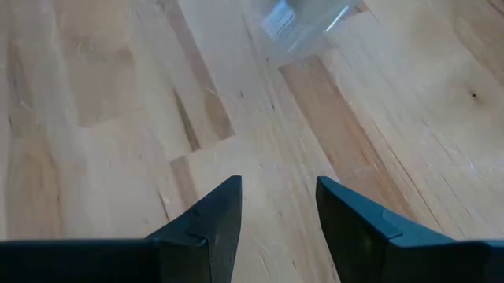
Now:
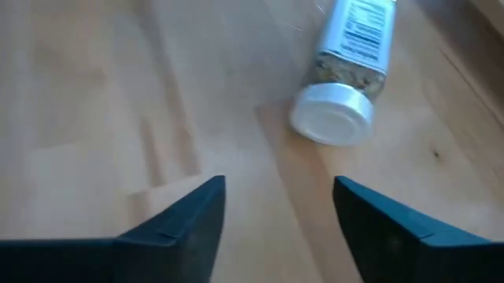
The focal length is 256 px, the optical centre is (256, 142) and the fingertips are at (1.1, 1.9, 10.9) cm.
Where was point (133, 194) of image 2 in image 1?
[174, 160]
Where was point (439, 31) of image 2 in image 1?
out of view
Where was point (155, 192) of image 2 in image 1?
[193, 158]
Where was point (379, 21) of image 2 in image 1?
out of view
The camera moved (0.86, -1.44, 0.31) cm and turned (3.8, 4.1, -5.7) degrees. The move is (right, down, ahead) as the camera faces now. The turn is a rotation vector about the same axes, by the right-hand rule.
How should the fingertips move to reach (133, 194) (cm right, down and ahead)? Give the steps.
In image 1: (174, 160)
Lens distortion: small
With the camera's turn undone = (174, 160) rotated by (-3.8, -4.1, 5.7) degrees = (150, 168)
Parallax in y = 168 - 194 = -26 px
Pixels from centre = 168 - 142 = 26 px
Depth = (focal length * move down - pixels from centre * move ahead) / parallax = (256 * (-1.44) - 26 * 0.31) / (-26) = (-368.64 - 8.06) / (-26) = -376.7 / (-26) = 14.5 cm
Right of the camera = (x - centre x) * depth / focal length = (133 - 256) * 14.5 / 256 = -7.0 cm
Down from the camera = (y - centre y) * depth / focal length = (194 - 142) * 14.5 / 256 = 2.9 cm
From the fingertips = (right, down, depth) - fingertips = (-7.0, 2.9, 14.5) - (1.1, 1.9, 10.9) = (-8.1, 1.0, 3.6) cm
Would closing now pinch that exact spot? no
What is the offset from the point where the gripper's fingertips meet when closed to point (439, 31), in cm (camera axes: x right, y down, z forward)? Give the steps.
In image 1: out of view, so can't triangulate
Depth by eye ~ 23.0 cm
Right of the camera ~ 16.7 cm
Down from the camera ~ -10.2 cm
From the fingertips = (right, down, depth) - fingertips = (16.7, -10.2, 23.0) - (1.1, 1.9, 10.9) = (15.6, -12.1, 12.1) cm
Would closing now pinch that exact spot? no
